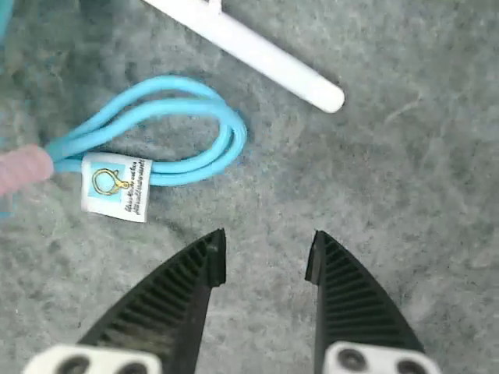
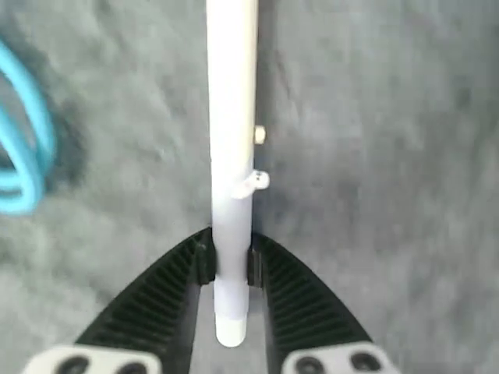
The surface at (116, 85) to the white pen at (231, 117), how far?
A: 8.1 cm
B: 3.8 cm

B

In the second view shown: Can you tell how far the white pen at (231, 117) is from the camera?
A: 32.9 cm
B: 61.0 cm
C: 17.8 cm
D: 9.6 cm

D

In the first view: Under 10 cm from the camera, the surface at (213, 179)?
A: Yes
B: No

B

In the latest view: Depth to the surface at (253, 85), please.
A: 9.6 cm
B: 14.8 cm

A

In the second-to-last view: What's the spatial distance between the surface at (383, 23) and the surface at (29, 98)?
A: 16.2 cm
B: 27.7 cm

A

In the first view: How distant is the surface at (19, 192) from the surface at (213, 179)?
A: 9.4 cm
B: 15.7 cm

A

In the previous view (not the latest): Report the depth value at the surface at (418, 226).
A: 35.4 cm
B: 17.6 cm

B

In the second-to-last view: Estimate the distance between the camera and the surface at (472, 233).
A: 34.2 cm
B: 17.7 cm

B

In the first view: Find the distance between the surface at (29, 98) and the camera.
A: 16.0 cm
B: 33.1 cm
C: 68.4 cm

A

